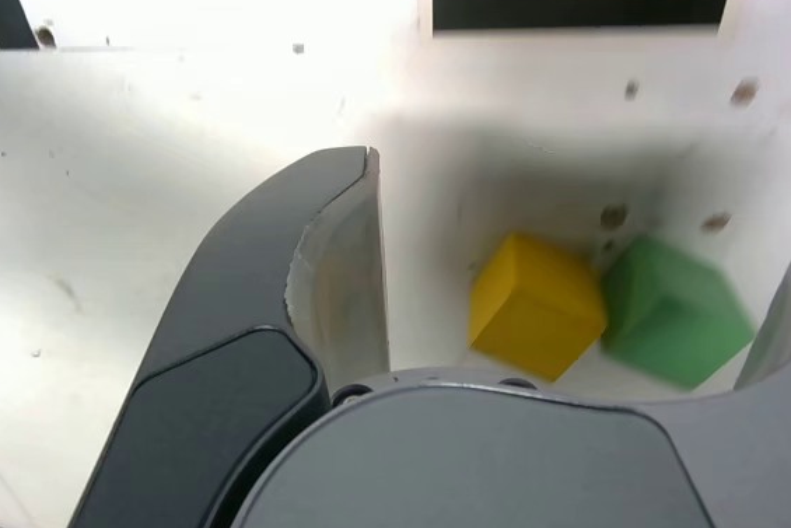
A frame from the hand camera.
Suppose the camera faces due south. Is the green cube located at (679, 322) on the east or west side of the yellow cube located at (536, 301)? west
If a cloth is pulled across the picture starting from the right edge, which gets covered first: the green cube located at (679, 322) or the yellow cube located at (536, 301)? the green cube
